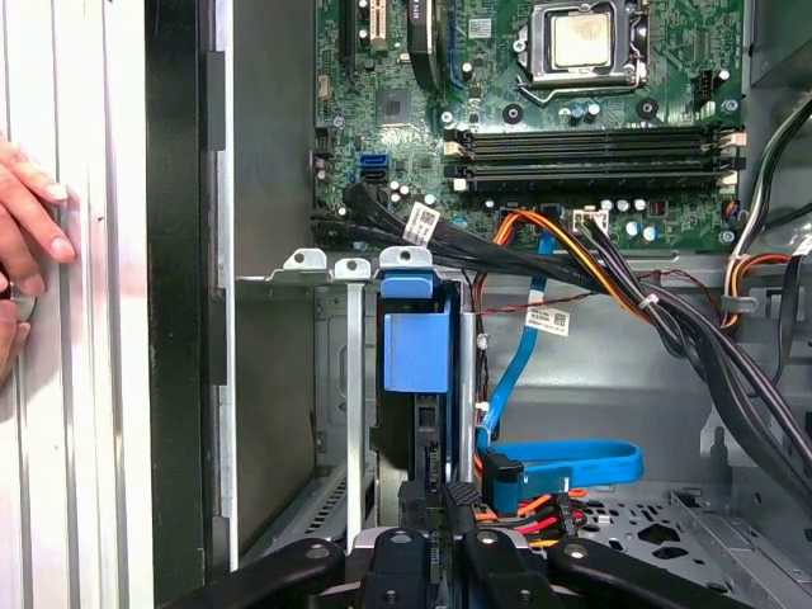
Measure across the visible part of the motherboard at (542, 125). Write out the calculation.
Actual size ≈ 24.4 cm
Opposite edges: (316, 125), (741, 125)
Size in the image = 741 - 316 = 425 px
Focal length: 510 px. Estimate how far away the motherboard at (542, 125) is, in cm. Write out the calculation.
Distance from the camera = focal length · actual size / size in the image = 510 · 24.4 / 425 = 29.3 cm
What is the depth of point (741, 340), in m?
0.266
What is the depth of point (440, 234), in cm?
23.8
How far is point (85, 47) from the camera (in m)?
0.356
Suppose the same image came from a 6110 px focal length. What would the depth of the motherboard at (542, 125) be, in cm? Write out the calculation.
Distance from the camera = focal length · actual size / size in the image = 6110 · 24.4 / 425 = 350.8 cm
